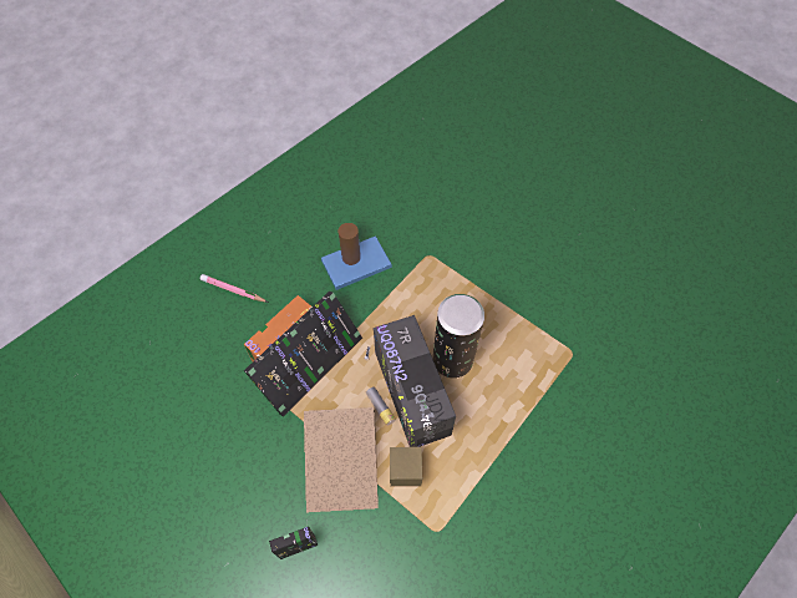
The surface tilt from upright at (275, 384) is 34 deg.
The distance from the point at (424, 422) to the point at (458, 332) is 11.0 cm.
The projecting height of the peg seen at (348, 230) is 6.5 cm.
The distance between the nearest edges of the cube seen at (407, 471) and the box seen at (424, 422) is 0.7 cm.
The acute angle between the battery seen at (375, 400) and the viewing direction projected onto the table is 32 deg.
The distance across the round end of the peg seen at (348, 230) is 2.6 cm.
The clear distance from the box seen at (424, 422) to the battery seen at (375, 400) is 0.5 cm.
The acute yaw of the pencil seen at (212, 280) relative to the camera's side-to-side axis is 22 deg.
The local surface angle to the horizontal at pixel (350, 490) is 19 deg.
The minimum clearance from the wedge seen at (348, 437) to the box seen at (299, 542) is 2.6 cm.
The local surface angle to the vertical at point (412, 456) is 90 deg.
